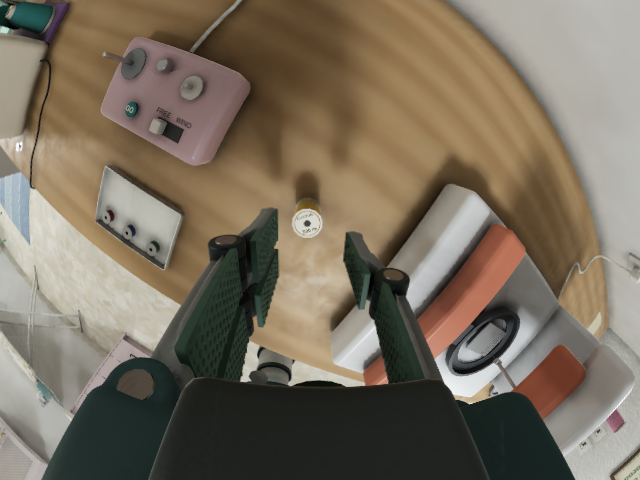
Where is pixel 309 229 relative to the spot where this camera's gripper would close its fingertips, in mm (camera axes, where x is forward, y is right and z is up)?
(71, -4, 24)

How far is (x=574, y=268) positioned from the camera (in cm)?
36.3

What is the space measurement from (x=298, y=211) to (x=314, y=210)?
0.016 meters

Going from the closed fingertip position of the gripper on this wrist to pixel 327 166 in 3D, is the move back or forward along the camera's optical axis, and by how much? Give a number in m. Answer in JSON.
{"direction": "forward", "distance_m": 0.101}

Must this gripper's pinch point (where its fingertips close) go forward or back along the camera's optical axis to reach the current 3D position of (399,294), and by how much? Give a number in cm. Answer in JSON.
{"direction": "back", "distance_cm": 5.5}

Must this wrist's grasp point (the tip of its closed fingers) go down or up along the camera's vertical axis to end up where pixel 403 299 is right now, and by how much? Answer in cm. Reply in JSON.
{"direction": "down", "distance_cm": 1.8}

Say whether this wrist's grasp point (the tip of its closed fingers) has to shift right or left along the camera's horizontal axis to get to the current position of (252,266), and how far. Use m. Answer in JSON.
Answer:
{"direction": "left", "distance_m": 0.030}

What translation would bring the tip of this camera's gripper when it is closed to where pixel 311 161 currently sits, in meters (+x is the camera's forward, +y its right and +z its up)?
(0.099, -0.004, 0.105)

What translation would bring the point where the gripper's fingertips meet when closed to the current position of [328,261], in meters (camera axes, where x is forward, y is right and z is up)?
(0.147, 0.018, -0.016)

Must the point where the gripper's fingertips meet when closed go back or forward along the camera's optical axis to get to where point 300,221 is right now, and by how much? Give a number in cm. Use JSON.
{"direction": "forward", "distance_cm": 6.8}

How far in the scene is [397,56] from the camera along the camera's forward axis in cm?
22.5

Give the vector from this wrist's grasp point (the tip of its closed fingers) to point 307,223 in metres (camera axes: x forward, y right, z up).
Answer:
(0.069, -0.006, 0.030)

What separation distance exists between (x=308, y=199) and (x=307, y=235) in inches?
2.28

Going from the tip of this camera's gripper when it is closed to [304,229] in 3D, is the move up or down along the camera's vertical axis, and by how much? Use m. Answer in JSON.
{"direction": "up", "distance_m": 0.024}

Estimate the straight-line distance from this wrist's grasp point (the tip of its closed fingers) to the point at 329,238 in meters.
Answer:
0.137

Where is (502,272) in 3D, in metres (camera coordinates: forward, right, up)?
(0.214, 0.203, -0.036)

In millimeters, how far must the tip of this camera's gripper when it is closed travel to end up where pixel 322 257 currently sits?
145

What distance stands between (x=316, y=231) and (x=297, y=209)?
0.115ft

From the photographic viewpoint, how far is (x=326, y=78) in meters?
0.237

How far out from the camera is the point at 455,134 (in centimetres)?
26.2
